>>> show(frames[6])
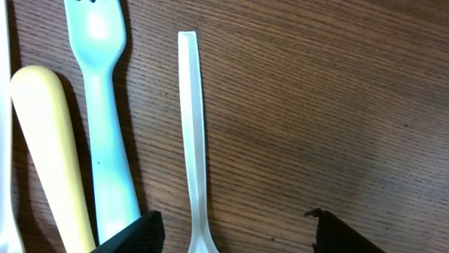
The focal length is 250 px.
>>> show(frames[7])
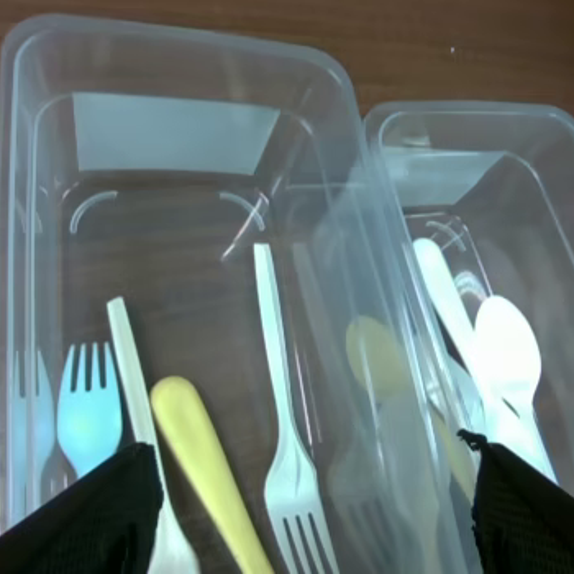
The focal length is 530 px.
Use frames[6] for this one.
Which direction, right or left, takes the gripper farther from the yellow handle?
Right.

